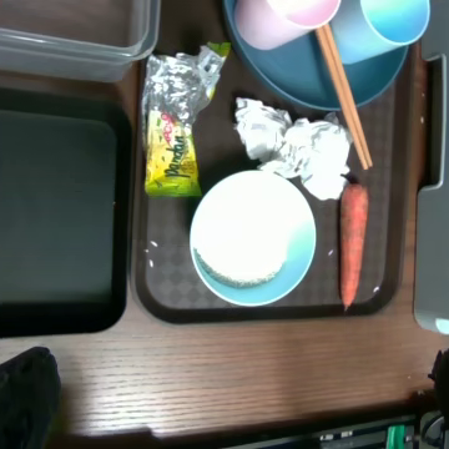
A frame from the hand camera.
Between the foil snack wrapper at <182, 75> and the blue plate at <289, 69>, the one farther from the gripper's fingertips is the blue plate.
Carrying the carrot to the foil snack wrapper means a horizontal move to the left in the frame.
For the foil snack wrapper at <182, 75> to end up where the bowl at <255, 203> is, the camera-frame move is 2.6 inches right, 4.5 inches down and 1.3 inches forward.
